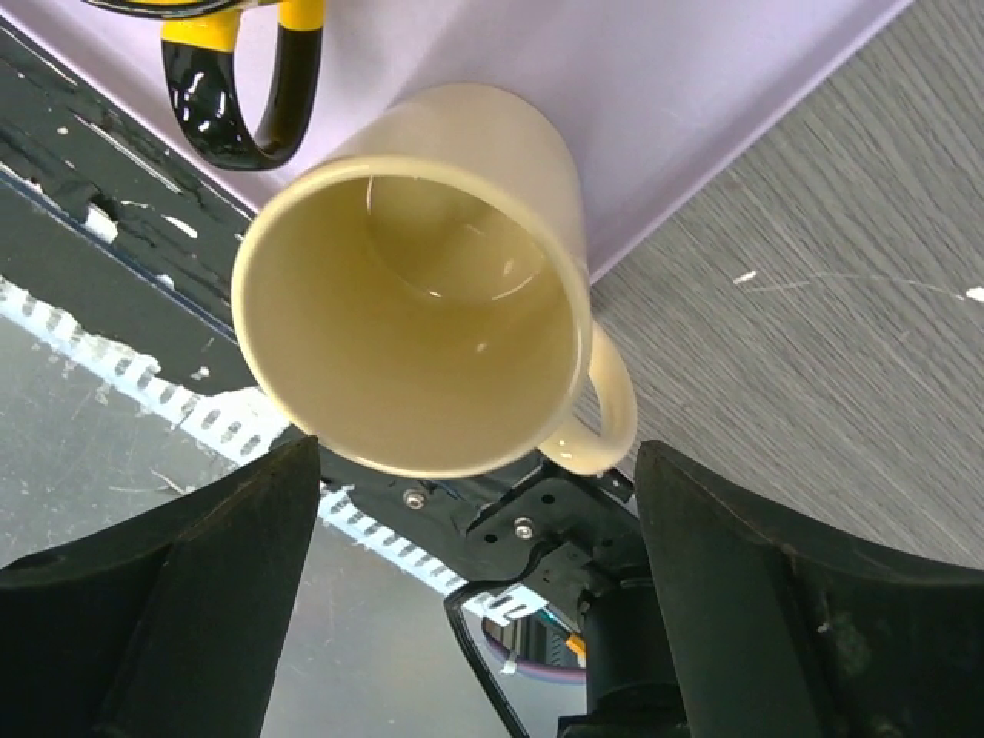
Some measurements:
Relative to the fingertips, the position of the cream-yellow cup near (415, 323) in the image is higher.
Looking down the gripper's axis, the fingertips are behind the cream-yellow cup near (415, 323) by 6.4 cm.
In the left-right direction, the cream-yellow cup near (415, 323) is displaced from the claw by 2.1 cm left.
